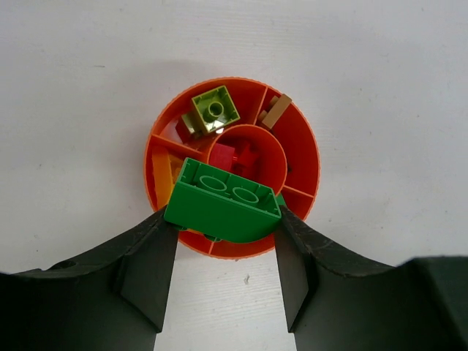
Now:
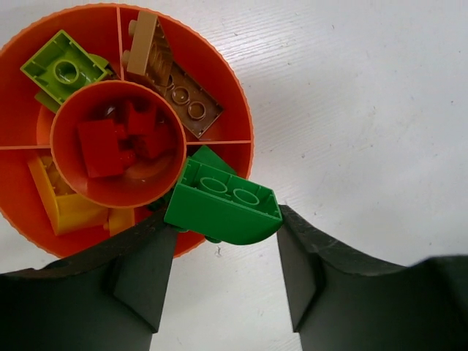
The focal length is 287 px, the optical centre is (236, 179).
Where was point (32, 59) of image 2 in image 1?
[201, 95]
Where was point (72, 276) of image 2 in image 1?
on the gripper
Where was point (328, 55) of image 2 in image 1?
[363, 151]
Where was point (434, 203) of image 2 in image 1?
hidden
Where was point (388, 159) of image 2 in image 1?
[392, 242]
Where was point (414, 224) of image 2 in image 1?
hidden
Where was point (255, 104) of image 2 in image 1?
hidden
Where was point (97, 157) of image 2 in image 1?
hidden
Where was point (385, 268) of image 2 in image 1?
on the gripper
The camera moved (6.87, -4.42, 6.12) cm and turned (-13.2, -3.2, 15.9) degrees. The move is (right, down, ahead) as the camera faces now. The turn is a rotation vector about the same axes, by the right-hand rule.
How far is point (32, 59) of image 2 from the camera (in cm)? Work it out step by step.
Match in image 1: (201, 95)
Lens distortion: small
Without the rotation = (201, 95) rotated by (13.2, 3.2, -15.9) degrees = (181, 31)
Shift in x = 181 - 32 = 149 px
Pixels from centre = 181 - 236 = -55 px
Depth = (focal length * move right - pixels from centre * move ahead) / shift = (287 * 6.87 - (-55) * 6.12) / 149 = (1971.69 - (-336.6)) / 149 = 2308.29 / 149 = 15.5 cm
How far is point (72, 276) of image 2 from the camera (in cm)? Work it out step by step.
Match in image 1: it moves with the camera, so can't triangulate
Depth ≈ 5.6 cm
